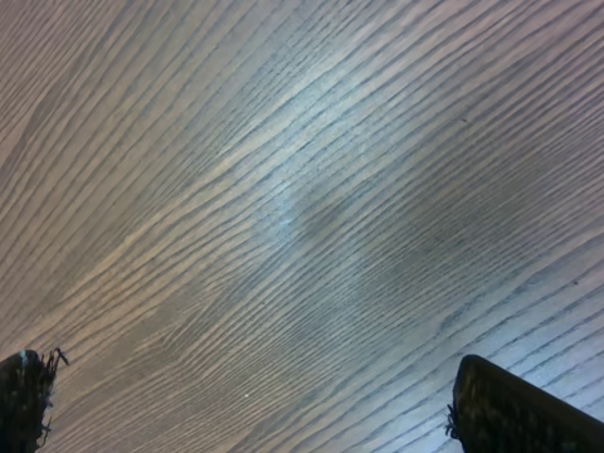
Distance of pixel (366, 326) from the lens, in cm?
About 26.4 cm from the camera.

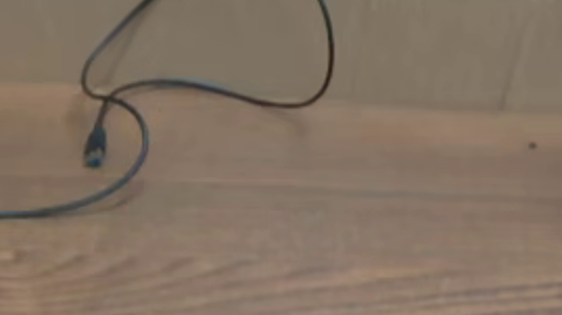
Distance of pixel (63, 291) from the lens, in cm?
About 35.9 cm from the camera.

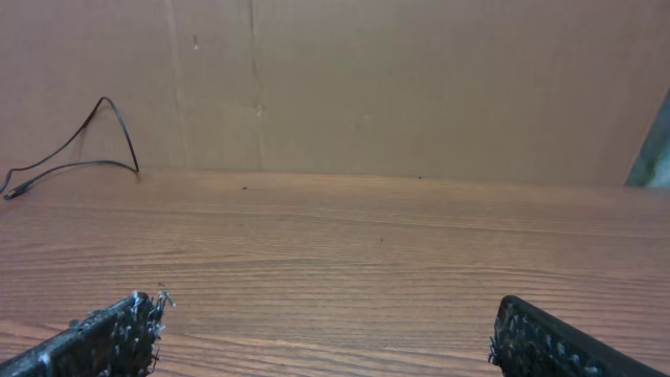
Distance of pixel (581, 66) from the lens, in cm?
About 53.0 cm from the camera.

